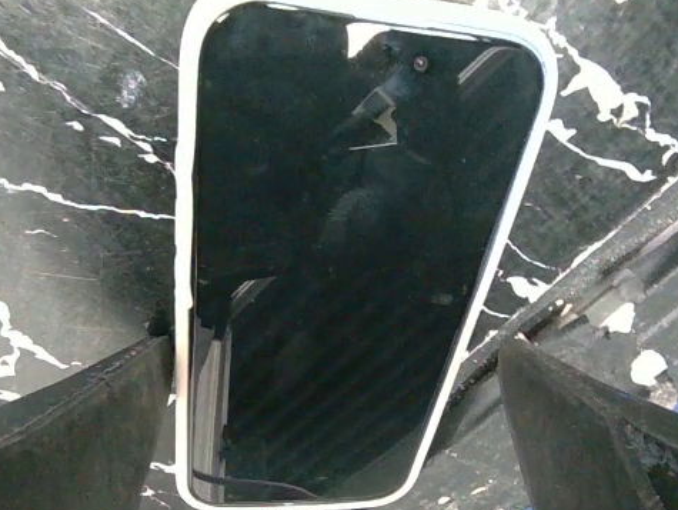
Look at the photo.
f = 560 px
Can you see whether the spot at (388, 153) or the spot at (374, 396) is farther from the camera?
The spot at (374, 396)
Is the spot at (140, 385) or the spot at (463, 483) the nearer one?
The spot at (140, 385)
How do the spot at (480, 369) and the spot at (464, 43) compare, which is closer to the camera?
The spot at (464, 43)
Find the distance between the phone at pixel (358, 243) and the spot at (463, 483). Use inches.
About 5.1in
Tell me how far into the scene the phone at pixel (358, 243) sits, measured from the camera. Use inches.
About 5.1in
